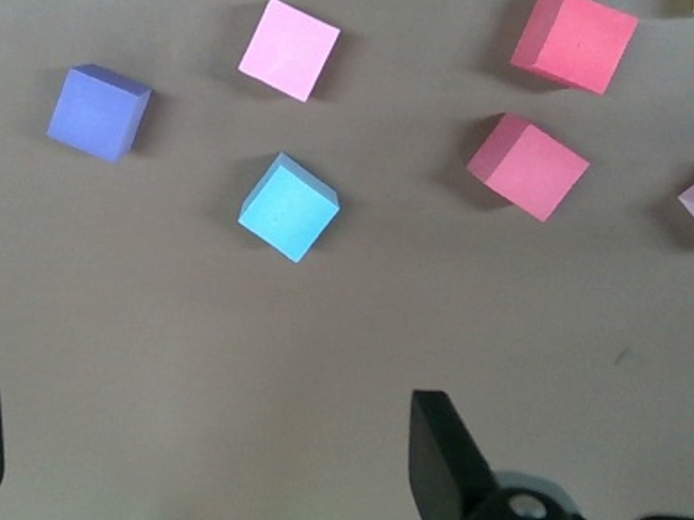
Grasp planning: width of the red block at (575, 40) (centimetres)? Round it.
7 centimetres
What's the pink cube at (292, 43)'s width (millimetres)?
59 millimetres
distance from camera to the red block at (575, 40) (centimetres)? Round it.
53 centimetres
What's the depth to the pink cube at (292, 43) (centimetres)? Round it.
54 centimetres
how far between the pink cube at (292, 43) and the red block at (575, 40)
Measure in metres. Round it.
0.22 metres
